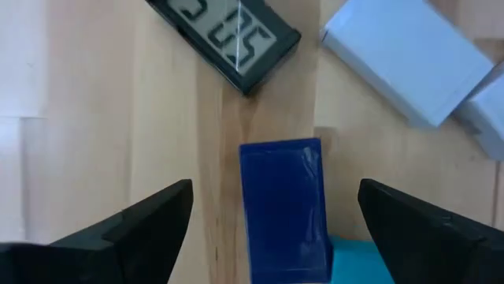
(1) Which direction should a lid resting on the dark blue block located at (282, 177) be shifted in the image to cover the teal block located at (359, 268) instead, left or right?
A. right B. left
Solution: A
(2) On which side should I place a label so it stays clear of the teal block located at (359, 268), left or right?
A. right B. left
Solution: B
